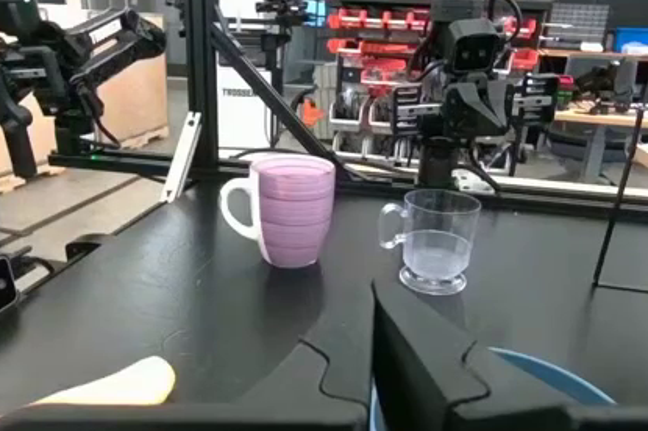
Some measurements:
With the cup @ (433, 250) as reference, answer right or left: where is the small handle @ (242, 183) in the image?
left
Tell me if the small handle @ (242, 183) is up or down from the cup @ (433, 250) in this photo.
up
